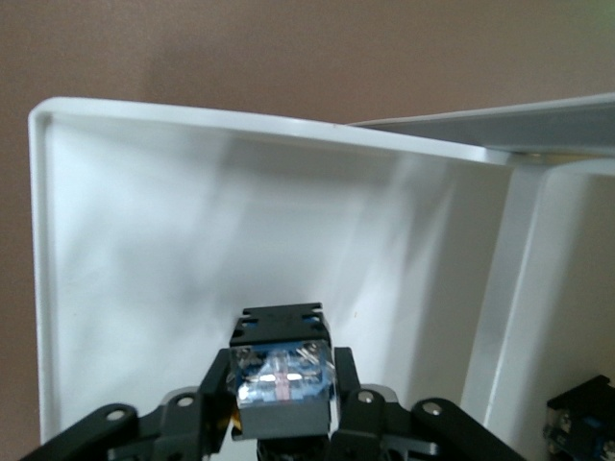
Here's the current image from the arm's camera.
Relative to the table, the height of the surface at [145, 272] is 60 mm.
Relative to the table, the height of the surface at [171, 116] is 122 mm.
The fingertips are 96 mm off the table.
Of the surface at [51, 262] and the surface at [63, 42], the surface at [51, 262] is higher.
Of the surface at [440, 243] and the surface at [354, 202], the surface at [354, 202] is lower.
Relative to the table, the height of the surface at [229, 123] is 123 mm.
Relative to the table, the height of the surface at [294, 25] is 0 mm.
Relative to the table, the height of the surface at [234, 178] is 47 mm.
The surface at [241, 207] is 47 mm above the table.
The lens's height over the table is 237 mm.
